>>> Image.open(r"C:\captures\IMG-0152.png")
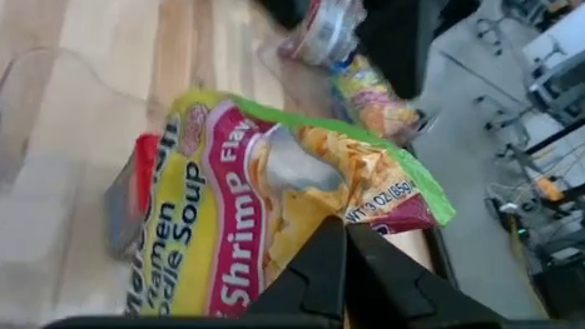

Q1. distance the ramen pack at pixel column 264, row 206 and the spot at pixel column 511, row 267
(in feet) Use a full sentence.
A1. The vector from the ramen pack at pixel column 264, row 206 to the spot at pixel column 511, row 267 has a length of 9.5 feet.

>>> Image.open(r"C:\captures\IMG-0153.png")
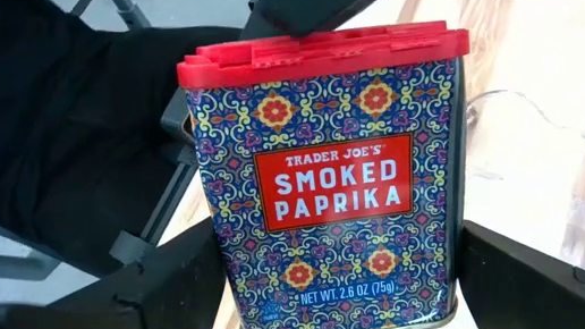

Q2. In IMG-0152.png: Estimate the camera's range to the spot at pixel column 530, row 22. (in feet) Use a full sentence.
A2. The estimated depth of the spot at pixel column 530, row 22 from the camera is 15.6 feet.

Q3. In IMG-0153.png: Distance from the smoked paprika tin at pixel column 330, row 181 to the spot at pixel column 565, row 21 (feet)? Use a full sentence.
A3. Between the spot at pixel column 565, row 21 and the smoked paprika tin at pixel column 330, row 181, the distance is 1.3 feet.

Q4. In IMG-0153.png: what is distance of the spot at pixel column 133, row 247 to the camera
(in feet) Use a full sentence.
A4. The spot at pixel column 133, row 247 lies at roughly 1.1 feet from the camera.

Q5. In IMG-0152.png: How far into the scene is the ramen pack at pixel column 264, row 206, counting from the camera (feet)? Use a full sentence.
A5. Along the camera's viewing axis, the ramen pack at pixel column 264, row 206 is 0.4 feet out.

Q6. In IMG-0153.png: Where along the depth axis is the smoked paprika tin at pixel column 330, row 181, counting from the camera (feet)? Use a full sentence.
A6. Measured from the camera, the smoked paprika tin at pixel column 330, row 181 is 0.3 feet away.

